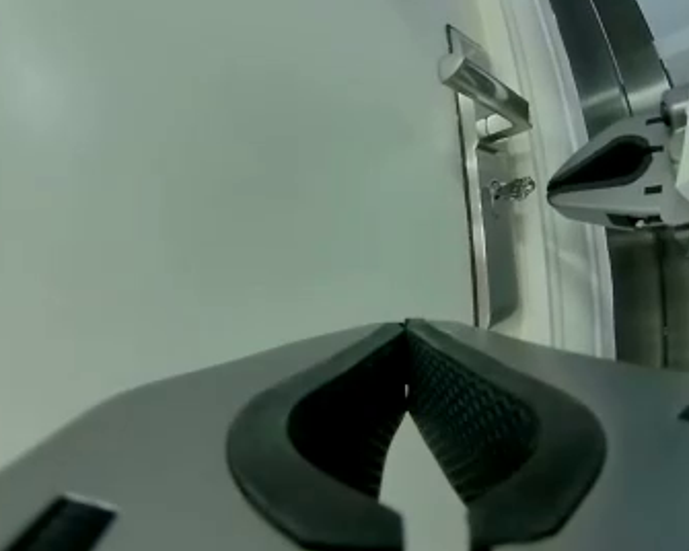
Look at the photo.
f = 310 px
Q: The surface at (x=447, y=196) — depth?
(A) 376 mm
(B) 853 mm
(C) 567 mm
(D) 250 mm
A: D
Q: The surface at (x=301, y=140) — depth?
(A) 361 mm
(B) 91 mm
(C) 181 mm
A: C
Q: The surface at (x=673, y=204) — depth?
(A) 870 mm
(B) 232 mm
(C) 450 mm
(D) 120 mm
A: D
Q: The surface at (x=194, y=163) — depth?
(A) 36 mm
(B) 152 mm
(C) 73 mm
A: B
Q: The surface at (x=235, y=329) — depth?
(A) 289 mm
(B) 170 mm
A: B
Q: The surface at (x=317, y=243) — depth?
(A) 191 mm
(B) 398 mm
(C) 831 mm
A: A
